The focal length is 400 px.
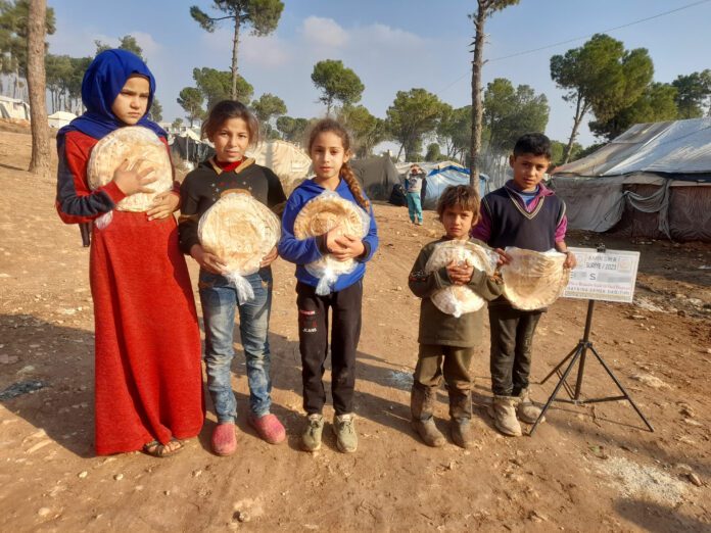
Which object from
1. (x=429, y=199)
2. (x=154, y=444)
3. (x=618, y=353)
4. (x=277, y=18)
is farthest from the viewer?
(x=277, y=18)

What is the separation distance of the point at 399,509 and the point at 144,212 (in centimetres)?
210

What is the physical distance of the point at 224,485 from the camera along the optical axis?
88.0 inches

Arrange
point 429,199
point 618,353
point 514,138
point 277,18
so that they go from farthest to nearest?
1. point 514,138
2. point 277,18
3. point 429,199
4. point 618,353

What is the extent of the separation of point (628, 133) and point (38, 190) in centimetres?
2139

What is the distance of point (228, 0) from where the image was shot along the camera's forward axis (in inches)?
925

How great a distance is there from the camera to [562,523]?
215 cm

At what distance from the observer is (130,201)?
205 cm

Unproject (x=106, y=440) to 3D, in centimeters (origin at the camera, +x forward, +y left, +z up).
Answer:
(227, 142, -99)

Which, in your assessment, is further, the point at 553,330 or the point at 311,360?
the point at 553,330

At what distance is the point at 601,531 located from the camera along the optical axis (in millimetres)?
2119

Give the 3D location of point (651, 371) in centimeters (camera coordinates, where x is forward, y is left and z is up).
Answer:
(421, -312, -110)

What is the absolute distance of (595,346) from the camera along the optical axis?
484 centimetres

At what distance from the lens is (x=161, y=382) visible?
2.35 meters

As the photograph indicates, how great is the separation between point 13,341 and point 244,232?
9.96 ft

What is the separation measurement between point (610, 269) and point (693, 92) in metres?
58.7

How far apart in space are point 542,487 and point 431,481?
68 cm

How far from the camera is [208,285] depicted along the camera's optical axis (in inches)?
89.7

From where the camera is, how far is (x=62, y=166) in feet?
6.59

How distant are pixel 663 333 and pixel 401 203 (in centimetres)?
1542

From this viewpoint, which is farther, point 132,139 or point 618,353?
point 618,353

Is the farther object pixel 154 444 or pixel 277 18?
pixel 277 18

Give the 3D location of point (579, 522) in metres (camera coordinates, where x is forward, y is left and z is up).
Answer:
(2.17, -1.22, -1.39)
